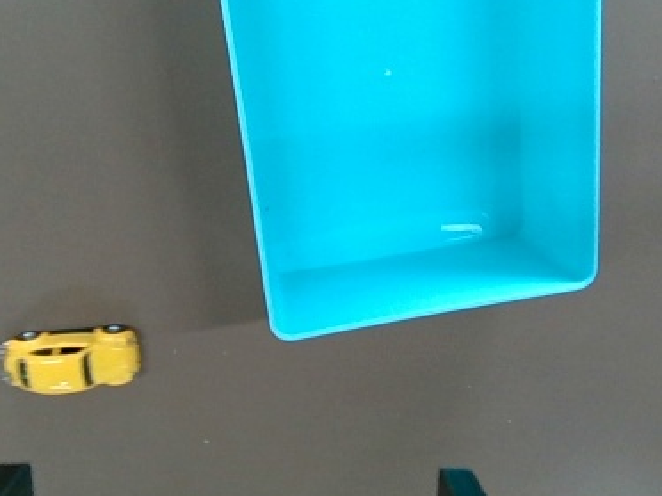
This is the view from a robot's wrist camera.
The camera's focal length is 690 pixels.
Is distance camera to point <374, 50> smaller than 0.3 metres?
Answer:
no
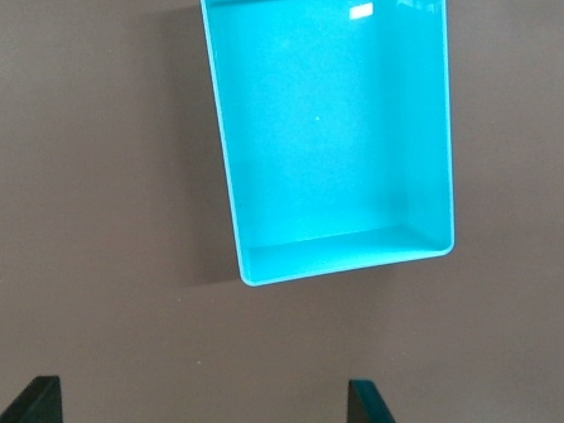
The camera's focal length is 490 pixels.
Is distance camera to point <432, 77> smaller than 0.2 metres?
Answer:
no
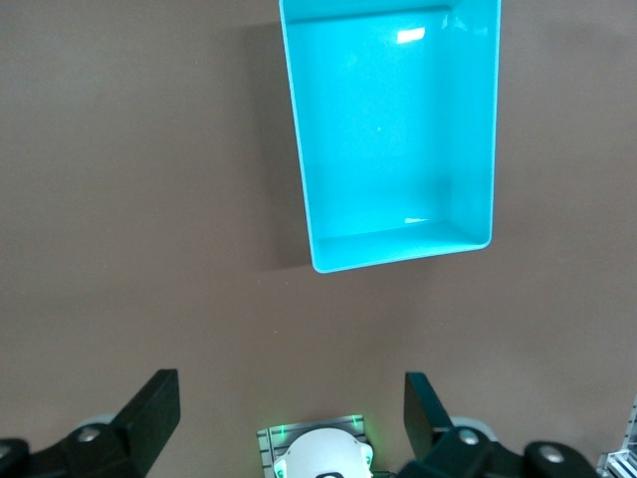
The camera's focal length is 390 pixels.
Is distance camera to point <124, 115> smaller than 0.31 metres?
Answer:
no
